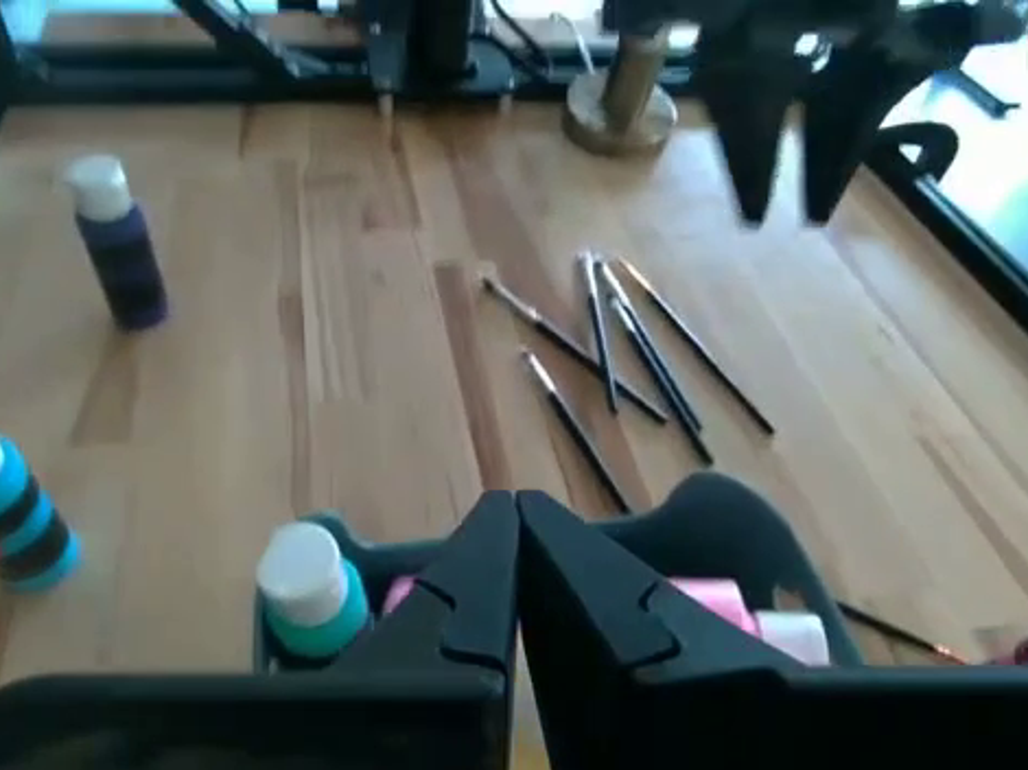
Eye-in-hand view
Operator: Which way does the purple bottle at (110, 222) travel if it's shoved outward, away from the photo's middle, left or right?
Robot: Left
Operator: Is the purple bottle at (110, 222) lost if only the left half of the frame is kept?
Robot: No
